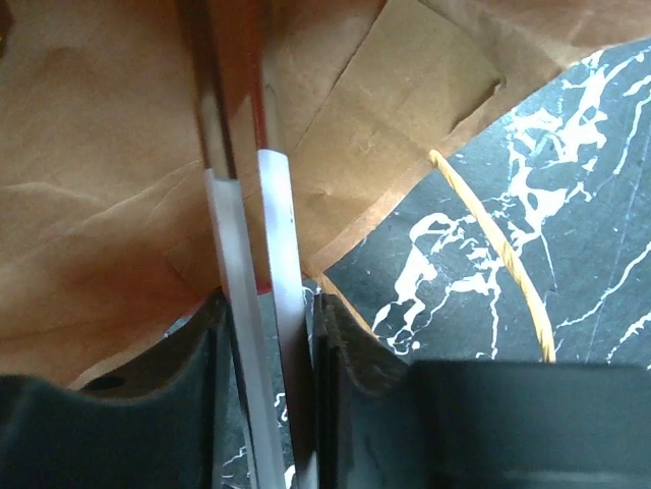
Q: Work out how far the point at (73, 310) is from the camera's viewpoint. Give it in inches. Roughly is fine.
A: Maybe 7 inches.
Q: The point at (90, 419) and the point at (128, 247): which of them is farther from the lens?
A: That would be the point at (128, 247).
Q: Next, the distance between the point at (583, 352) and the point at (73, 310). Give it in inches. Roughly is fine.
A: That's roughly 10 inches.
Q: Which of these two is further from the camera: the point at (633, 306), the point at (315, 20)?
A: The point at (633, 306) is more distant.
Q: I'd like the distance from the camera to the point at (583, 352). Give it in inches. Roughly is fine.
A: Roughly 10 inches.
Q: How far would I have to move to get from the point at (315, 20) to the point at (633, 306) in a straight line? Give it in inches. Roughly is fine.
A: It comes to 8 inches.
